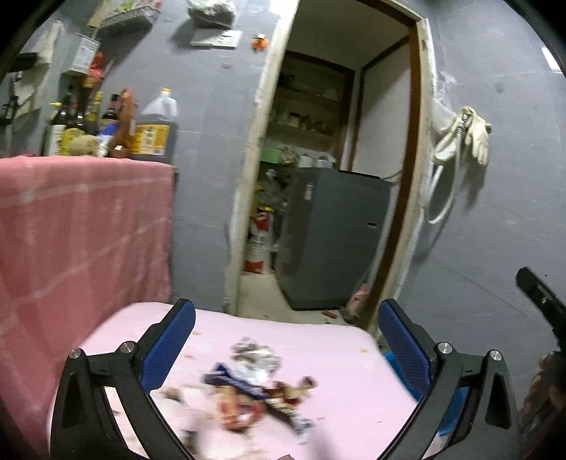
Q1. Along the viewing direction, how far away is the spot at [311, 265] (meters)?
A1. The distance between the lens and the spot at [311, 265] is 1.197 m.

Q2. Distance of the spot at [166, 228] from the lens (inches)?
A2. The camera sees the spot at [166, 228] at a depth of 21.9 in.

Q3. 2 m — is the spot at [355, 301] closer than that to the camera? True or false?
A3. true

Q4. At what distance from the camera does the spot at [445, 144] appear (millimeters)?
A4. The range from the camera to the spot at [445, 144] is 620 mm.

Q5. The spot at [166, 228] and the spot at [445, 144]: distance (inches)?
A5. The distance from the spot at [166, 228] to the spot at [445, 144] is 40.7 in.

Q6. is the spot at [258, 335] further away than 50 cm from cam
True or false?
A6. false

